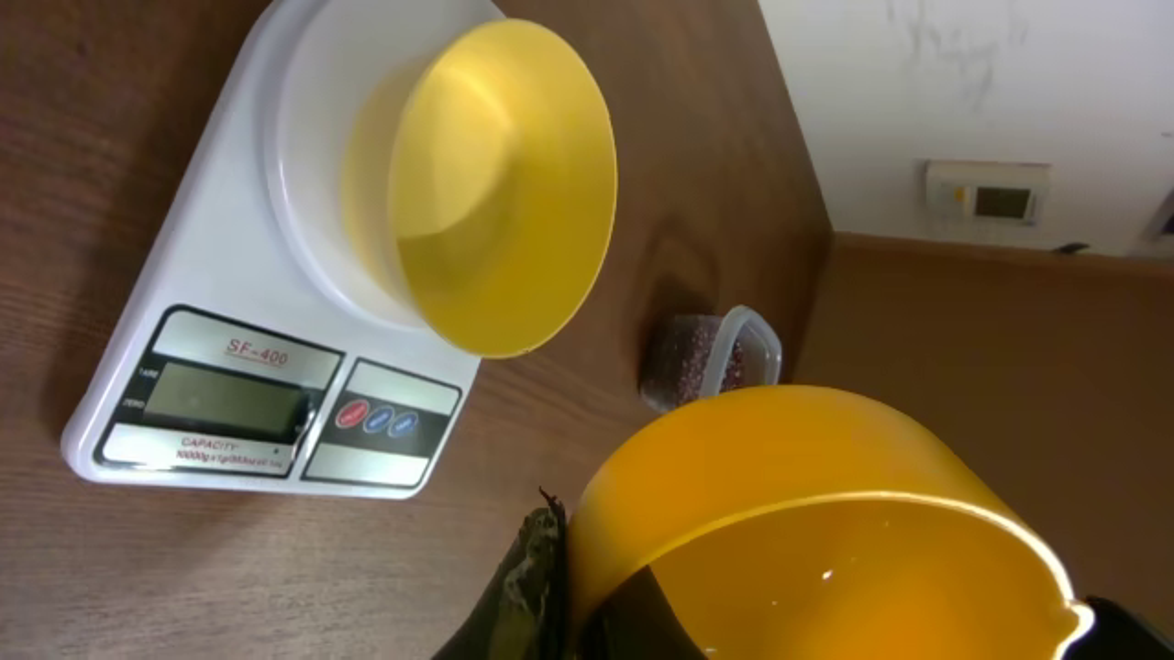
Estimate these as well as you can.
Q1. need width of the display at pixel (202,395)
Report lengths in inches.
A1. 0.8 inches

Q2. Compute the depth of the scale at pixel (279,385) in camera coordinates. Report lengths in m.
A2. 0.225 meters

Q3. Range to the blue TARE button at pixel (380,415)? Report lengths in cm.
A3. 26.7 centimeters

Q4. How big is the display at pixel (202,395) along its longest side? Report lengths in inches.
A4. 1.9 inches

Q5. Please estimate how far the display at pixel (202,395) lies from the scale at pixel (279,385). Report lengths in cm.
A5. 2.6 centimeters

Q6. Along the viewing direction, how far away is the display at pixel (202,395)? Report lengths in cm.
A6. 20.4 centimeters

